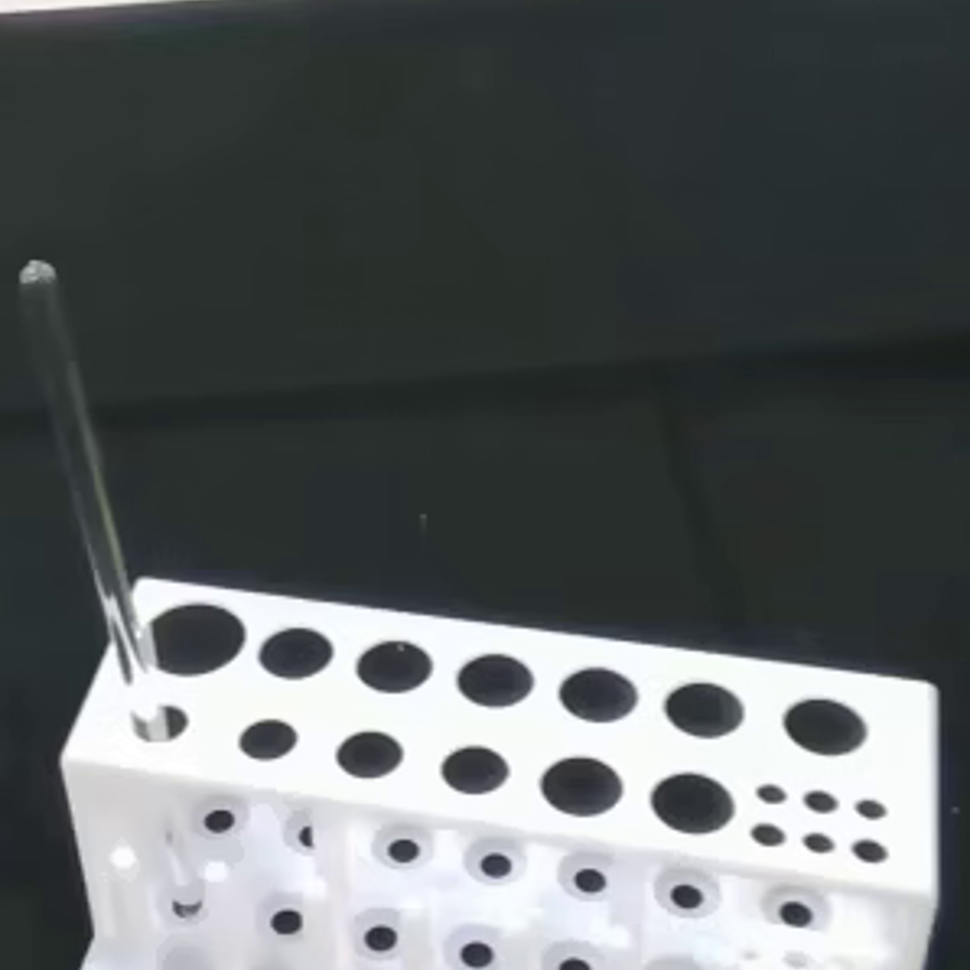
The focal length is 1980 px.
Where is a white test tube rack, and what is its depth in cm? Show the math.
Pixel: (581, 886)
Edges: (77, 827), (925, 941)
Span in the image = sqrt((925 - 77)**2 + (941 - 827)**2) = 856 px
True span ~ 22.5 cm
Distance = focal length * true span / span in the image = 1980 * 22.5 / 856 = 52.0 cm
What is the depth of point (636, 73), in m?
0.964
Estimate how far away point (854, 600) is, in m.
0.687
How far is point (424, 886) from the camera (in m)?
0.569
